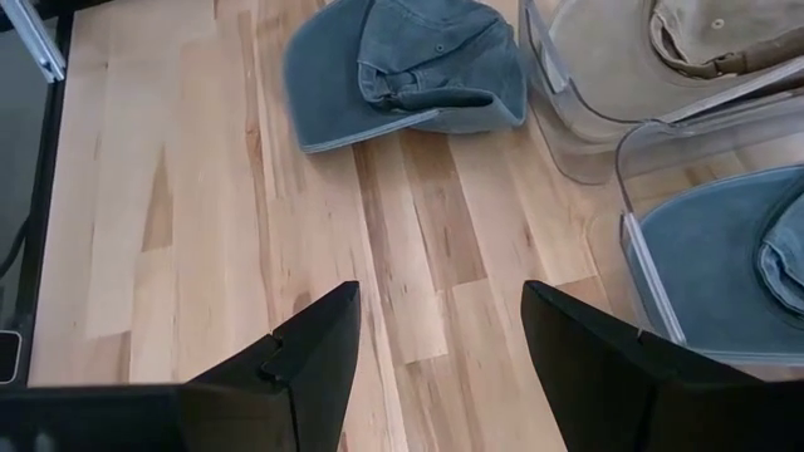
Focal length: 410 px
Question: Q: lateral offset of the beige hat near (632,88) from the end effector's fingertips.
1) 16cm to the left 2) 16cm to the right
Answer: 2

Question: how far r the fingers from the stitched brim near (336,121)
1) 15cm 2) 31cm
Answer: 2

Question: Check the wrist cam and decide if the hand goes up or down to aim at the beige hat near (632,88).
1) down 2) up
Answer: 2

Question: Fingertips: closer than 70cm to the grey-blue hat near (400,63)?
1) No 2) Yes
Answer: 2

